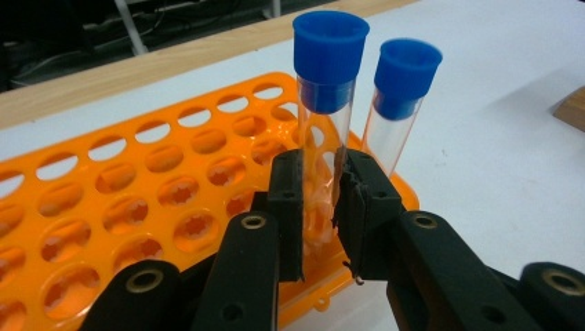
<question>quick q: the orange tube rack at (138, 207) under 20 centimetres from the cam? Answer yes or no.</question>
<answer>yes</answer>
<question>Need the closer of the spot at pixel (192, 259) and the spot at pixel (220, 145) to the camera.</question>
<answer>the spot at pixel (192, 259)</answer>
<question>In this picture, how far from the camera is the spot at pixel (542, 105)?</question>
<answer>24.3 centimetres</answer>
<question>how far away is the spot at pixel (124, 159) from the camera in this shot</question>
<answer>14.2 centimetres</answer>
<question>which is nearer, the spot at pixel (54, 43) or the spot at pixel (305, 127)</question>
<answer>the spot at pixel (305, 127)</answer>
